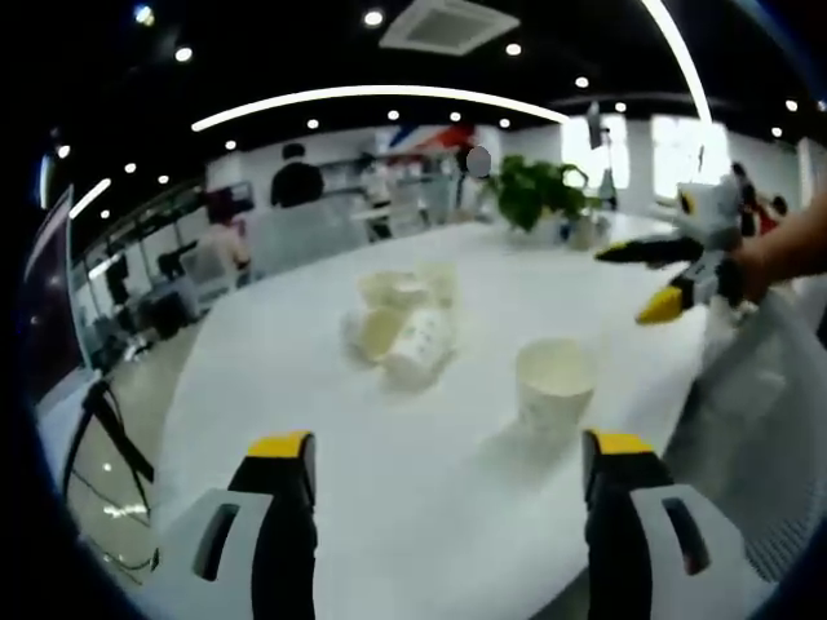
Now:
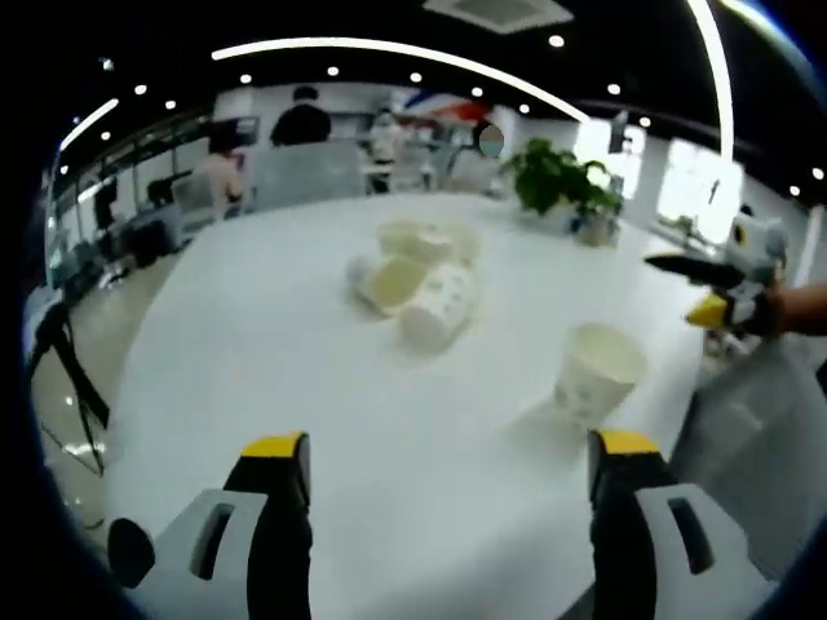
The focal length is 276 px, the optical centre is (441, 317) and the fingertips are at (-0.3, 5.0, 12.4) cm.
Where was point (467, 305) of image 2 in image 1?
[441, 343]
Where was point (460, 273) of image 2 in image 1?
[434, 314]
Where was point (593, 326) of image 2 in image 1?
[541, 343]
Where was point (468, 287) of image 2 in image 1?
[440, 327]
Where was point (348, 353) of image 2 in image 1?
[344, 400]
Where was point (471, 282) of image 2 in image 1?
[444, 321]
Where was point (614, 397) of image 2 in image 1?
[569, 409]
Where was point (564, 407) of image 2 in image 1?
[526, 426]
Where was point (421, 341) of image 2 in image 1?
[406, 382]
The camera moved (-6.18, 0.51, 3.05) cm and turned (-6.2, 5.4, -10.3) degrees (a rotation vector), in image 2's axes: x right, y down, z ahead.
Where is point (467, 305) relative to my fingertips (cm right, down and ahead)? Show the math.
Same point in image 1: (441, 343)
Lens distortion: small
Without the rotation = (441, 343) rotated by (6.2, -5.4, 10.3) degrees = (413, 310)
Parallax in x = 413 - 467 = -54 px
Pixels from centre = 413 - 441 = -28 px
Depth = (focal length * move right - pixels from centre * move ahead) / parallax = (276 * (-6.18) - (-28) * 3.05) / (-54) = (-1705.68 - (-85.4)) / (-54) = -1620.28 / (-54) = 30.0 cm
Right of the camera = (x - centre x) * depth / focal length = (467 - 441) * 30.0 / 276 = 2.8 cm
Down from the camera = (y - centre y) * depth / focal length = (305 - 317) * 30.0 / 276 = -1.3 cm
Offset = (right, down, depth) - fingertips = (2.8, -1.3, 30.0) - (-0.3, 5.0, 12.4) = (3.1, -6.3, 17.6) cm
Between the fingers? no
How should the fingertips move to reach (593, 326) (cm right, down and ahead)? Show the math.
Same point in image 1: (541, 343)
Lens distortion: too large to triangulate
Depth by eye ≈ 20.1 cm
Right of the camera ≈ 12.4 cm
Down from the camera ≈ 0.7 cm
Offset = (right, down, depth) - fingertips = (12.4, 0.7, 20.1) - (-0.3, 5.0, 12.4) = (12.7, -4.3, 7.7) cm
Between the fingers? no
